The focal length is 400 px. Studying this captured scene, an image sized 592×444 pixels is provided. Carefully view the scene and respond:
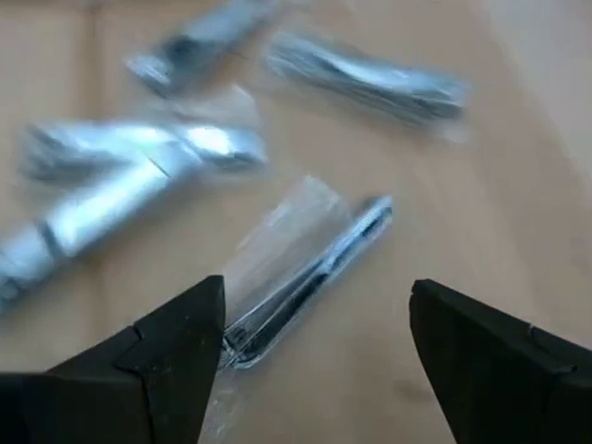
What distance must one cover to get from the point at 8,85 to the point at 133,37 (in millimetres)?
45

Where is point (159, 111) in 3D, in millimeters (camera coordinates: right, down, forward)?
(-45, -37, 131)

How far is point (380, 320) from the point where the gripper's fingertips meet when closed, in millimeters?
23

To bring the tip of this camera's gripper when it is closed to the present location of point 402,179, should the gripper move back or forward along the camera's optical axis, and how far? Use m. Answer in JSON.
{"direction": "forward", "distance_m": 0.031}

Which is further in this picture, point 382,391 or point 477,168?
point 477,168

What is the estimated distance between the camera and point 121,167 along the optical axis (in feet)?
0.389

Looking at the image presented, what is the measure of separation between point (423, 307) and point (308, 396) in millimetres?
38

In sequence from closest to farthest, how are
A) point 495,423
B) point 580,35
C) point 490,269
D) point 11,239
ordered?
point 495,423, point 11,239, point 490,269, point 580,35

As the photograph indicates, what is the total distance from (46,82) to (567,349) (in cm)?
15.5

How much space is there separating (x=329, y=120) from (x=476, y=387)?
0.323 ft

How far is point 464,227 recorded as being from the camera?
0.451 ft

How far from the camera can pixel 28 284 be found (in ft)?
0.332

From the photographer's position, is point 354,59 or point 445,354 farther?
point 354,59

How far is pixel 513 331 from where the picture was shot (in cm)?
7.5

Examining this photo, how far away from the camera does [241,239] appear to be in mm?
119

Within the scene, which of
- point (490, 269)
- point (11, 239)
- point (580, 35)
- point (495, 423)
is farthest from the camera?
point (580, 35)

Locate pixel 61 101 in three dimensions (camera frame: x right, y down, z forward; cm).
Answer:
(-7.6, -3.9, 12.5)

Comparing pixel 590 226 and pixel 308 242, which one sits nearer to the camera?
pixel 308 242

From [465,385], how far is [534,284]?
0.071m

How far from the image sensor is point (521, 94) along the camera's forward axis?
0.171 metres

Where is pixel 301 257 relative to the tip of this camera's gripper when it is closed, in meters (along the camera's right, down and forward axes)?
(-0.004, -0.009, 0.011)

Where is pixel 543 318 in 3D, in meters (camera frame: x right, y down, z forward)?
(0.078, 0.031, 0.129)

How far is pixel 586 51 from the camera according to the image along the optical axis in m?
0.192

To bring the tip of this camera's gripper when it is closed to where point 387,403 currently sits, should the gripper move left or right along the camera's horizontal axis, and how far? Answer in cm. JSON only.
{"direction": "right", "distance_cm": 2.0}

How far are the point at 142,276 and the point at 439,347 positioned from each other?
0.078m

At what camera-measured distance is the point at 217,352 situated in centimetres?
9.6

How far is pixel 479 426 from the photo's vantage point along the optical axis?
3.01 inches
